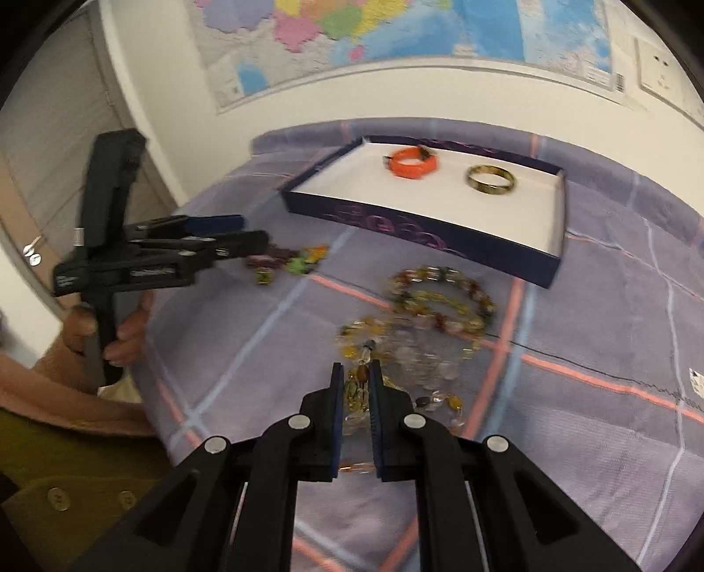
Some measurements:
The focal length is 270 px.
Query: Can you tell me whether the spot at column 557, row 159 or the spot at column 533, row 419 is closer to the camera?
Result: spot at column 533, row 419
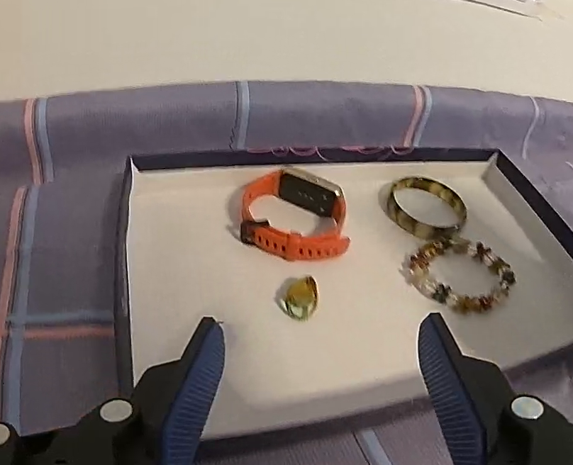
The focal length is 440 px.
Query: Can you tell me whether the spot at column 189, row 315 or the spot at column 59, row 47 is closer to the camera?
Result: spot at column 189, row 315
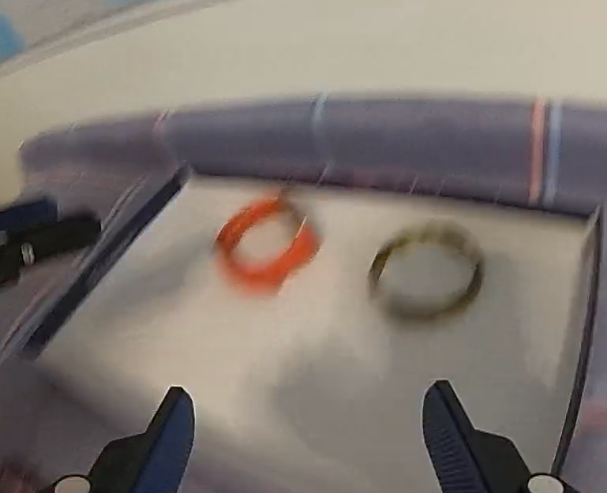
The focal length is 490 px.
Query: Can you tell me whether the spot at column 58, row 48 or the spot at column 369, row 415 is closer to the camera?
Result: spot at column 369, row 415
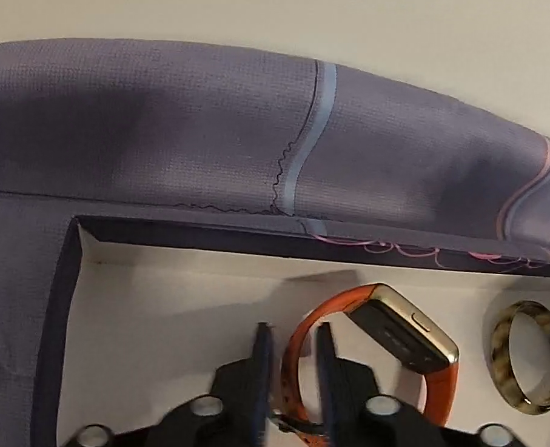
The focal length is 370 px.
Query: Can you tell me whether the spot at column 233, row 194 or the spot at column 328, row 74 is closer to the camera?
Result: spot at column 328, row 74
